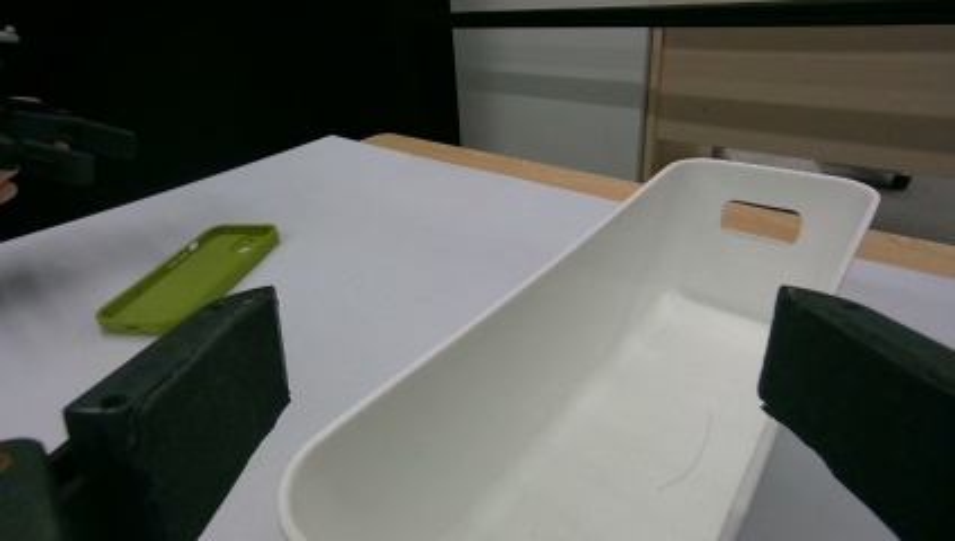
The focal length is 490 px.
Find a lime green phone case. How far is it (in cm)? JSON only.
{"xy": [208, 267], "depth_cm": 42.4}
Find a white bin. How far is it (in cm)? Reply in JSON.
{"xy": [575, 427], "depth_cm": 24.3}
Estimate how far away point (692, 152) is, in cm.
178.6
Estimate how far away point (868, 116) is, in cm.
115.2
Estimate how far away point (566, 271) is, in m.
0.212
